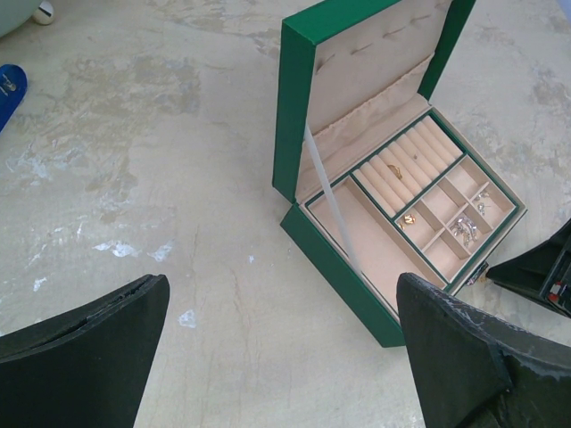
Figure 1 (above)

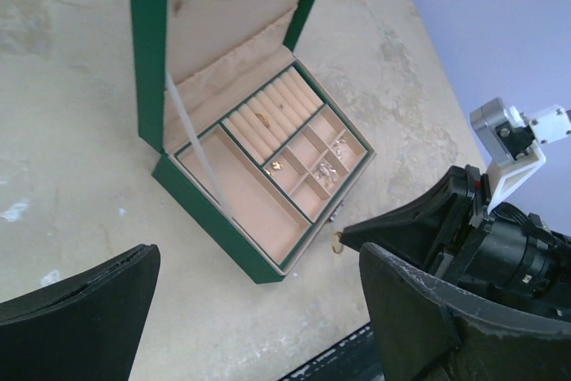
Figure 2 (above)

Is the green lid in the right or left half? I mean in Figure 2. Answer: Left.
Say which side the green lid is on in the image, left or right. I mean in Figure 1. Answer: Right.
